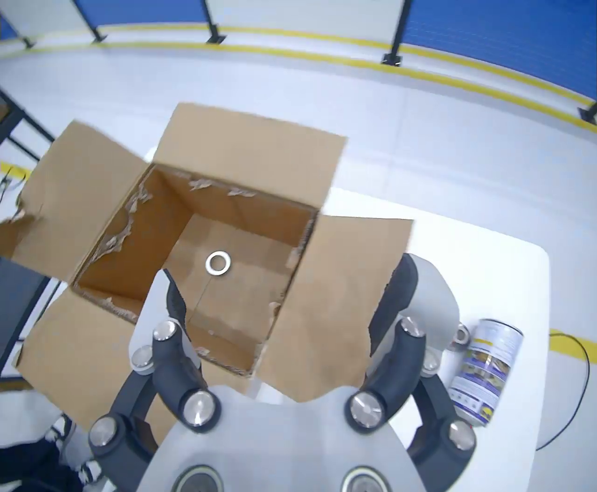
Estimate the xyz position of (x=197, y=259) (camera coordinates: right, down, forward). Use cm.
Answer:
(-19.8, 2.8, 47.3)

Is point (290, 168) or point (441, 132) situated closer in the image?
point (290, 168)

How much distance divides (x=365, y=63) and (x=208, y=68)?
4.006 ft

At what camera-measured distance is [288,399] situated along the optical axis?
0.379 meters

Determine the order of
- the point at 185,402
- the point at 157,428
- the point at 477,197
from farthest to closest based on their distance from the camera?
1. the point at 477,197
2. the point at 157,428
3. the point at 185,402

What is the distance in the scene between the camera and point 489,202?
1143 millimetres

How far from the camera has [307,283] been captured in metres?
0.280

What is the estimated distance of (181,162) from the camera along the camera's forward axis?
0.362 metres

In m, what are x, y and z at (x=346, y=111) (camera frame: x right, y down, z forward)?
(0.365, -0.896, 1.438)

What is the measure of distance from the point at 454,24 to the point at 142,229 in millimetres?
2110

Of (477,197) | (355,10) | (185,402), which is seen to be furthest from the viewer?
(355,10)

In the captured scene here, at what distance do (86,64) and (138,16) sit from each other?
0.671 meters

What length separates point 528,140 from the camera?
126.9 centimetres

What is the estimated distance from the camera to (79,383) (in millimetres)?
246

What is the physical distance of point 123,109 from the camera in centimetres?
157.5

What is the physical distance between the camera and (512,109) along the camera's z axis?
135.8cm

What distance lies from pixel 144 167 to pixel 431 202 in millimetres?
1275

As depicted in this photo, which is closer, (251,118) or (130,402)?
(130,402)

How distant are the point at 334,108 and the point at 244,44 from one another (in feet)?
3.515

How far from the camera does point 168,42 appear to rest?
1.826 m

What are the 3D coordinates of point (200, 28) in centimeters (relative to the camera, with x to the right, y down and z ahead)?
(-81.0, -197.5, 184.8)

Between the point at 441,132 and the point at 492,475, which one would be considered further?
the point at 441,132

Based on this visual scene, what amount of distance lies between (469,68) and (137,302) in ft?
7.773
